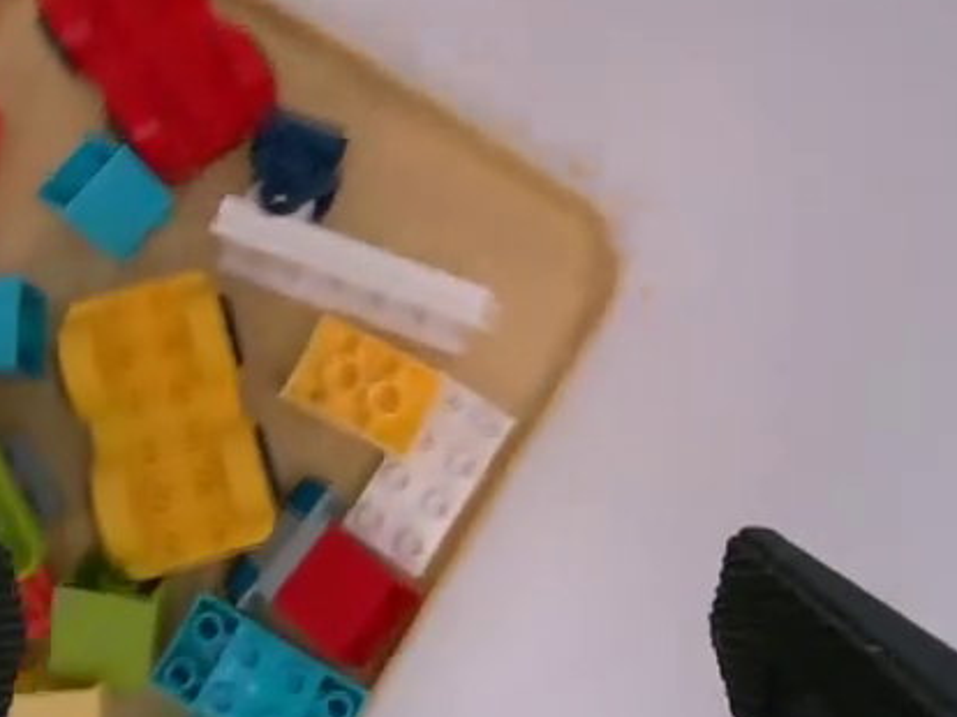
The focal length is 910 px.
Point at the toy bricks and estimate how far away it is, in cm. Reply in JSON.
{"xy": [160, 412], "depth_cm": 31.0}
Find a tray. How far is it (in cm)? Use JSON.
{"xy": [514, 239], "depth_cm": 35.2}
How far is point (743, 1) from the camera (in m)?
0.39
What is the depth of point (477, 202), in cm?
35.5
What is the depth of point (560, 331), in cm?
34.1
